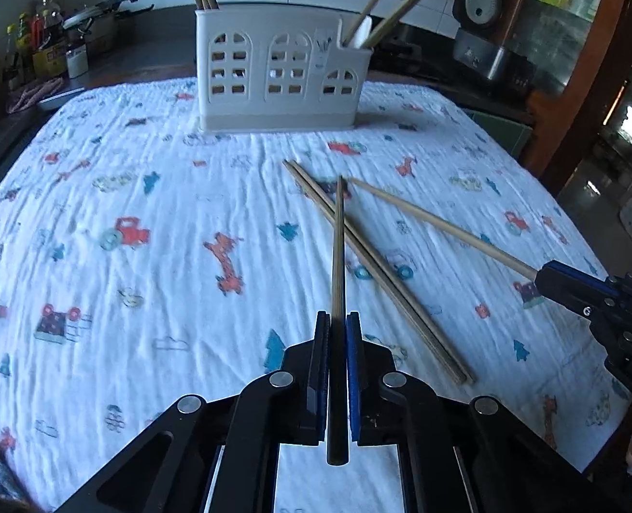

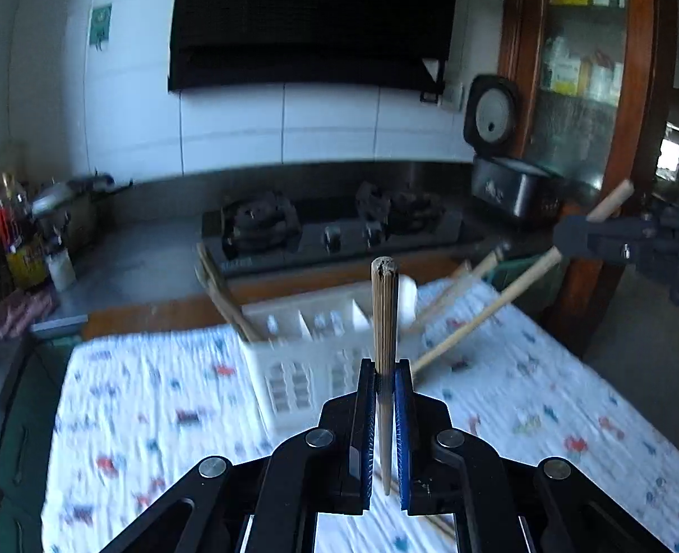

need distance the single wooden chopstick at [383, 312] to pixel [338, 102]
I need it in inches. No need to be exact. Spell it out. forty-four inches
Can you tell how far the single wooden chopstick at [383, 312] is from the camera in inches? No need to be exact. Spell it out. four inches
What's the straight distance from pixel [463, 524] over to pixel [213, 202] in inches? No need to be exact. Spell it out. forty-four inches
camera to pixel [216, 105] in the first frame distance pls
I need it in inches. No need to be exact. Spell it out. eleven inches
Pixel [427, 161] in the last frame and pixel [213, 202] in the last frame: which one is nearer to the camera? pixel [213, 202] in the last frame
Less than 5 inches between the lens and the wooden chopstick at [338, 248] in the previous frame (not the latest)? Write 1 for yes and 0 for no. 0
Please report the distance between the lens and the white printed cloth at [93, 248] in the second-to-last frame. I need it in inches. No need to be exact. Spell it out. seven inches
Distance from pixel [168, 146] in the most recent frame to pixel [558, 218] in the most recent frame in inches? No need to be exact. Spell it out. fifty-three inches
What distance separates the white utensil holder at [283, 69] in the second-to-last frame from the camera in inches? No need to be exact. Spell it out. ten inches
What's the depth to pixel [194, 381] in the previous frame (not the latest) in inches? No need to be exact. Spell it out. six inches
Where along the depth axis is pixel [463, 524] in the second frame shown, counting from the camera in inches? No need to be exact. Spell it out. two inches
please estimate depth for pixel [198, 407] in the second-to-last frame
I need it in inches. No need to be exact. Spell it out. three inches
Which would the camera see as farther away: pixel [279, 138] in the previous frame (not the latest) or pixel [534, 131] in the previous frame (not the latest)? pixel [534, 131] in the previous frame (not the latest)
